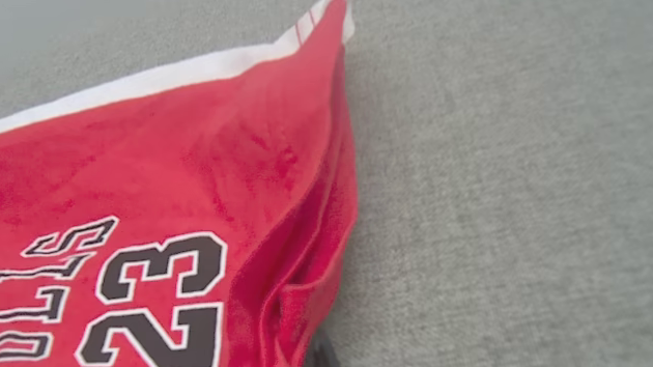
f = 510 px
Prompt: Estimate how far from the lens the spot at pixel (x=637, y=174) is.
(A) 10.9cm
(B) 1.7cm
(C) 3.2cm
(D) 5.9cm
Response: A

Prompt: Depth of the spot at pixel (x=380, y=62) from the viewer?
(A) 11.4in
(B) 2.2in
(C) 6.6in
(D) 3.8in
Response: C

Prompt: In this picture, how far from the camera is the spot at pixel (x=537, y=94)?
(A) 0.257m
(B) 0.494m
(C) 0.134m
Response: C

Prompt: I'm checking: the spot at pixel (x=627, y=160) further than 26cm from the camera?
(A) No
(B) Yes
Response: A

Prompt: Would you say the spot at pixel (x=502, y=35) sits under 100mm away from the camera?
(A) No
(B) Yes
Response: A

